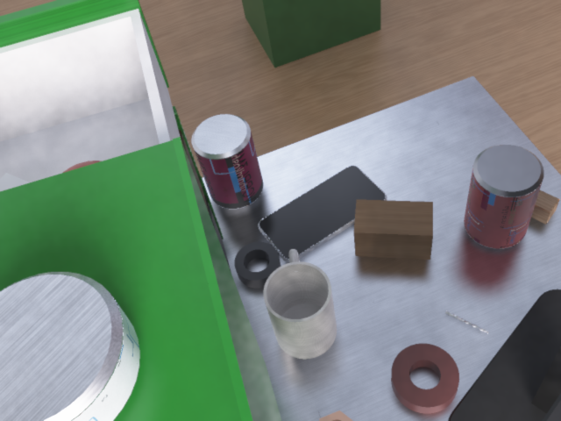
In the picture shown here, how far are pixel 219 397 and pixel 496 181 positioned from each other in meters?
0.475

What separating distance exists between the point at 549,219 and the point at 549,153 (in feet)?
3.240

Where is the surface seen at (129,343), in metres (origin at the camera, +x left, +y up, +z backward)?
(0.073, -0.064, -0.309)

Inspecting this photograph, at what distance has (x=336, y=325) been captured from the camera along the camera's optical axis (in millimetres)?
719

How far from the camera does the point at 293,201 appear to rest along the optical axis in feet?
2.742

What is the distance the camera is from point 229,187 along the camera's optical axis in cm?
80.8

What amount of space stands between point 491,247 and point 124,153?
441mm

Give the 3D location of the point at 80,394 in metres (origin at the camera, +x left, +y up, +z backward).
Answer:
(0.088, -0.081, -0.282)

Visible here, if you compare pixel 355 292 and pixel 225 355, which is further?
pixel 355 292

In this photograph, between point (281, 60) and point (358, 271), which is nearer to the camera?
point (358, 271)

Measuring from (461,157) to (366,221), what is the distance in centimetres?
19.3

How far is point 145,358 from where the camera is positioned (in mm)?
326

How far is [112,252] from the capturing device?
369mm

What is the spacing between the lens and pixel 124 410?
31.2 centimetres

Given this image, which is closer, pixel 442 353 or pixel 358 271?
pixel 442 353

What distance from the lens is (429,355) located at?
26.67 inches

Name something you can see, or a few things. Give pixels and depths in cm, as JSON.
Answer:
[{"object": "can", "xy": [228, 160], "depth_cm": 76.9}]

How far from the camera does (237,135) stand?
77.7 cm
